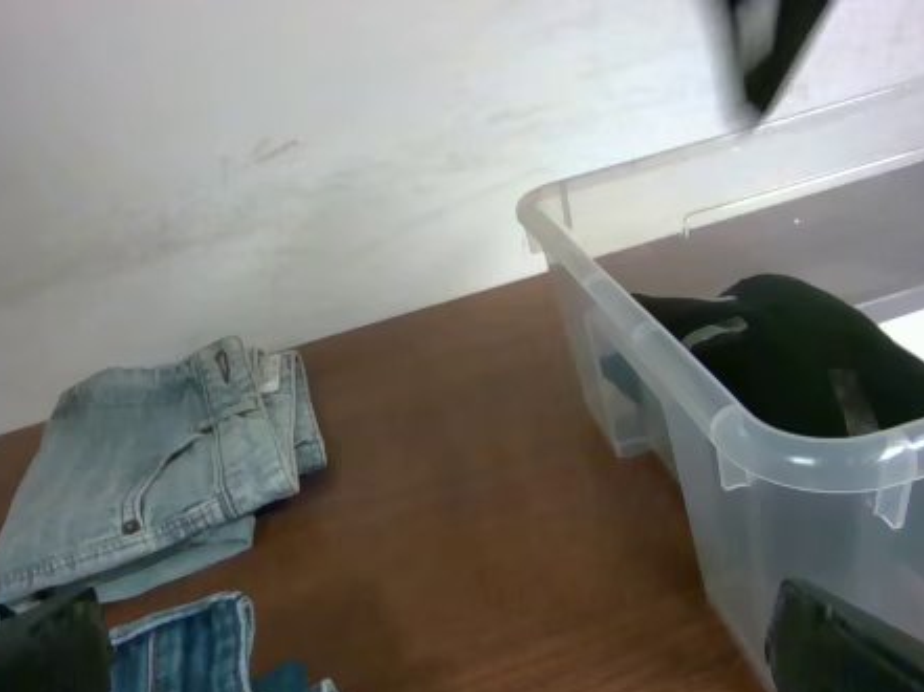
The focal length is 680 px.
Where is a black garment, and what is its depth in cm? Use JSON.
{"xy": [807, 363], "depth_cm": 30.4}
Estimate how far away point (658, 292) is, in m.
0.420
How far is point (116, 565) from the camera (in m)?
0.368
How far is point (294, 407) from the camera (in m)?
0.489
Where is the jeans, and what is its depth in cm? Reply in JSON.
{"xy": [183, 441], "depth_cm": 47.3}
